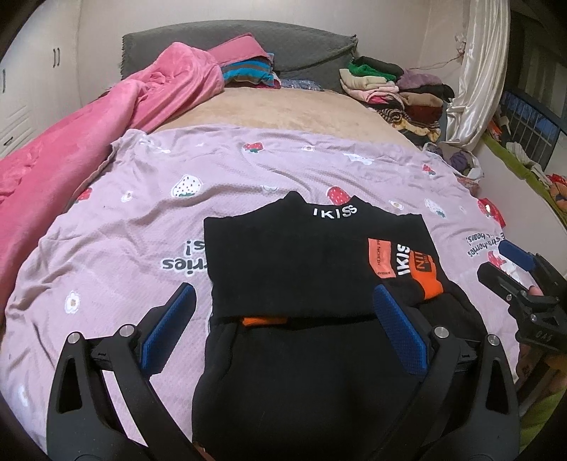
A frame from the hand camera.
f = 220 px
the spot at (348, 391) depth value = 170 mm
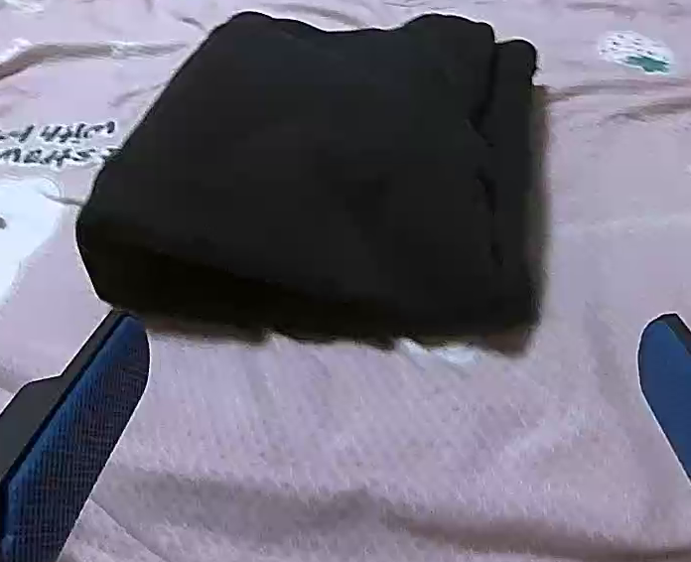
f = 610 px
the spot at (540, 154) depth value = 324 mm
